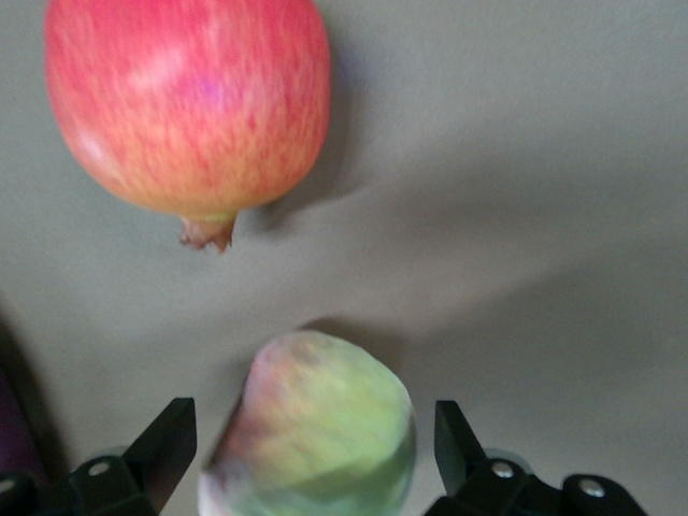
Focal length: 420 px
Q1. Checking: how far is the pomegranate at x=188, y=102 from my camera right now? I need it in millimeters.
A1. ~92 millimeters

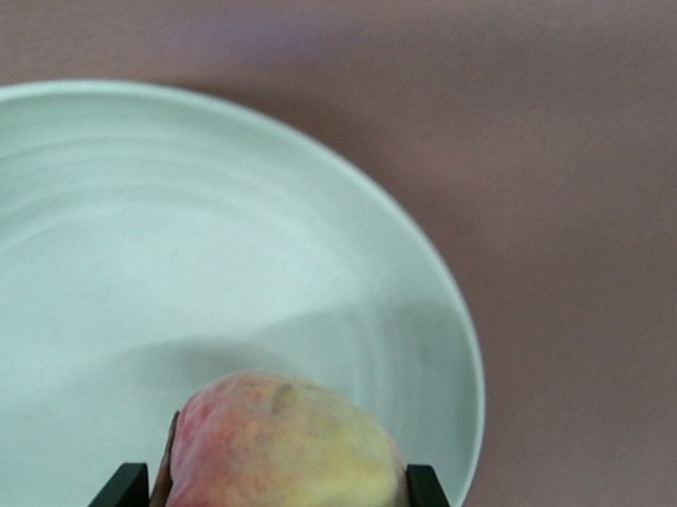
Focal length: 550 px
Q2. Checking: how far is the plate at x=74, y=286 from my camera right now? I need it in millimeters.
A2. ~171 millimeters

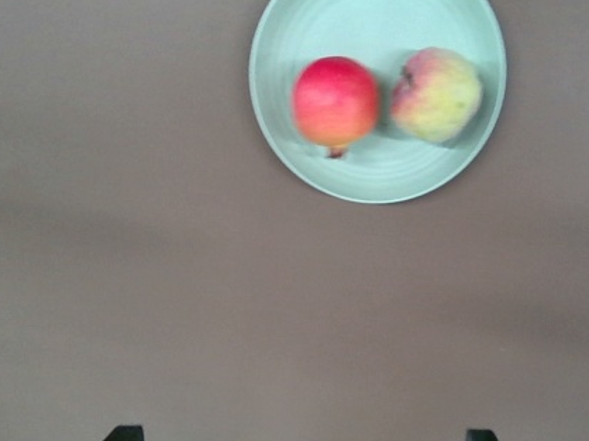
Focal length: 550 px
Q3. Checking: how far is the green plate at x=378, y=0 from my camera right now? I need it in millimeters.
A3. ~488 millimeters

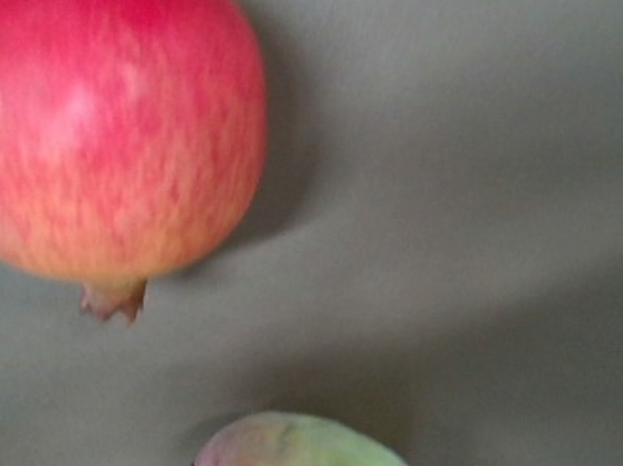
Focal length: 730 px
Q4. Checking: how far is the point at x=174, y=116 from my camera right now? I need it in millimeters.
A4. ~142 millimeters

